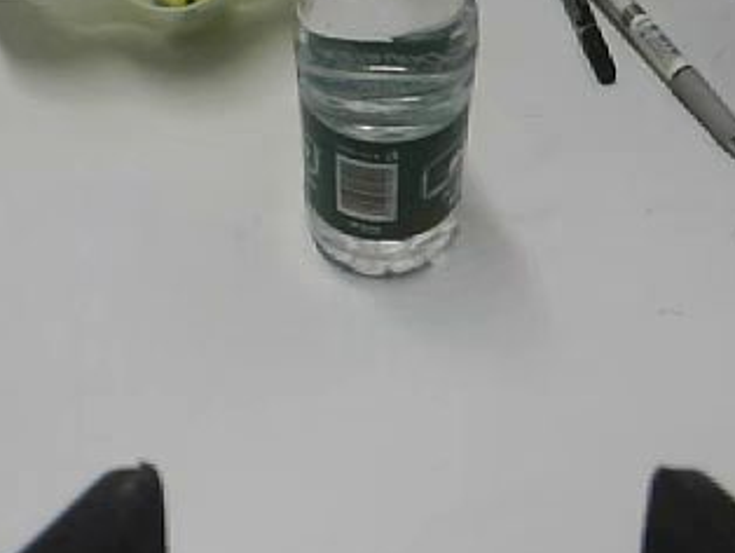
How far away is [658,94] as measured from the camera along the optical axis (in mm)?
482

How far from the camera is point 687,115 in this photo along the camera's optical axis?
47.5 cm

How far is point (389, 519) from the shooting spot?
369 millimetres

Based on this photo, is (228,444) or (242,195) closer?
(228,444)

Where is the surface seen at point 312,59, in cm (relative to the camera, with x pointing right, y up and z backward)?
(-1.7, 6.6, -35.1)

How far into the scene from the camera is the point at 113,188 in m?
0.450

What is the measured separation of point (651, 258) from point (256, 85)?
178mm

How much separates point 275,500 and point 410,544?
46 millimetres

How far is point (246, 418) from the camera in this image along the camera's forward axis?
0.390 meters

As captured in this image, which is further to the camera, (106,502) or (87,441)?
(87,441)

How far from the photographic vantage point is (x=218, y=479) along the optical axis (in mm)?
377

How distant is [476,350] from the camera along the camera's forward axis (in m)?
0.406

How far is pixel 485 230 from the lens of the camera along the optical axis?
438 millimetres

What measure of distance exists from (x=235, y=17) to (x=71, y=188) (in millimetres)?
112

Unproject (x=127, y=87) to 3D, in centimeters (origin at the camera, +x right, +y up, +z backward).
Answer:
(-10.1, 7.9, -48.3)

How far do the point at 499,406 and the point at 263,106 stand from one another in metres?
0.167

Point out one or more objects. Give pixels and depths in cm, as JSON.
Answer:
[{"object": "bottle", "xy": [387, 62], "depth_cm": 34.2}]

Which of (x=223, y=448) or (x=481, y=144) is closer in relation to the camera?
(x=223, y=448)
